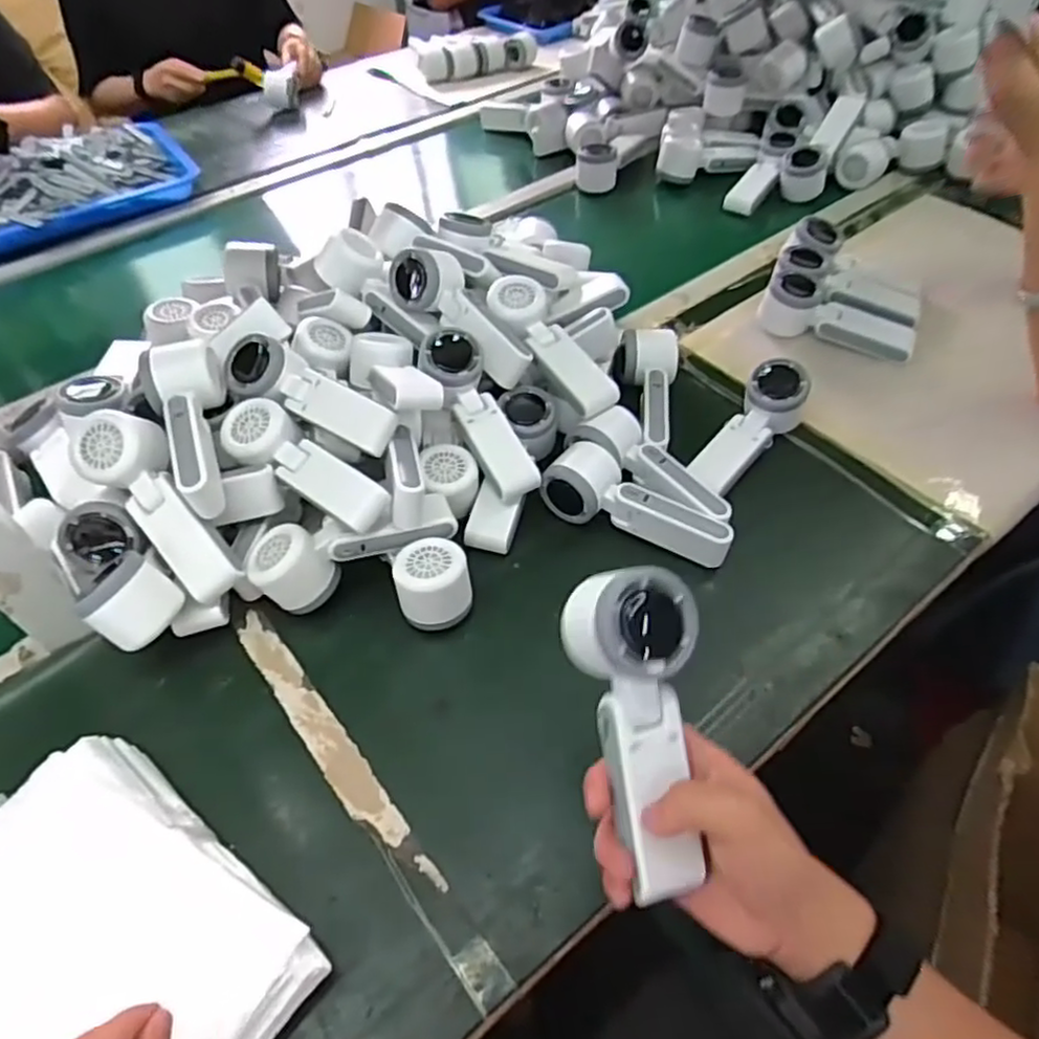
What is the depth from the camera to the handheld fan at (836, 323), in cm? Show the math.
Opposite edges: (761, 301), (916, 333)
Physical span parallel to the image plane ≈ 17.4 cm
Apparent span = √((916 − 761)² + (333 − 301)²) = 158 px
Focal length ≈ 700 px
Depth = focal length × physical span / apparent span = 700 × 17.4 / 158 = 77.1 cm
